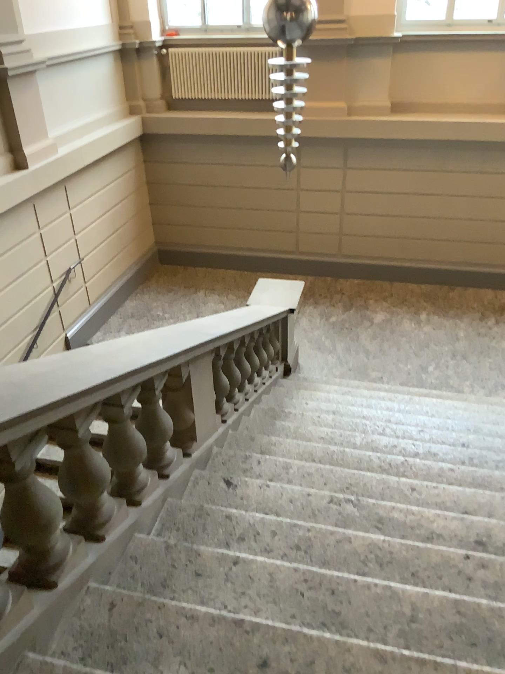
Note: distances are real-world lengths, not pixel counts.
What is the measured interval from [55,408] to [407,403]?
3.81m

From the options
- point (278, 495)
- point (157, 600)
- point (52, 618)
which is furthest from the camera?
point (278, 495)

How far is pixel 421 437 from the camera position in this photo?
388 cm

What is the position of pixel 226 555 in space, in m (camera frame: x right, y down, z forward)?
(-0.10, 0.90, 2.21)

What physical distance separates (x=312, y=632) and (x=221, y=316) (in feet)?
6.70

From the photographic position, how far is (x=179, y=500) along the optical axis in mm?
2650

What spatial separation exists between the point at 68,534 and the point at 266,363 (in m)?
3.06

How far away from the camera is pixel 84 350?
2.04 m

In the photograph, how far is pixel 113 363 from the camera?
196cm

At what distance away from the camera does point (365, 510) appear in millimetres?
2705

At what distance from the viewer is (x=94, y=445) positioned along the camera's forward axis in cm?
207

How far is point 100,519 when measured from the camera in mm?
2133

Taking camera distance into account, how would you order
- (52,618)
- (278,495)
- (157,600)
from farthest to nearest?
(278,495)
(157,600)
(52,618)

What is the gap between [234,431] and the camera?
145 inches

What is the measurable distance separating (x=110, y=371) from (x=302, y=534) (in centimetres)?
118

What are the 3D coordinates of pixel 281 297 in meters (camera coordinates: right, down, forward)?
(0.24, -0.26, 4.45)

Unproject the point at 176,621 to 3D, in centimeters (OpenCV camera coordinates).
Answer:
(-24, 94, 180)

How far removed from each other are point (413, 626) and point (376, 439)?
1937 millimetres

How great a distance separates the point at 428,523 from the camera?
260cm

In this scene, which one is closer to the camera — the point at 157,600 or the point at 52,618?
the point at 52,618

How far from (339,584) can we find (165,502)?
0.90m
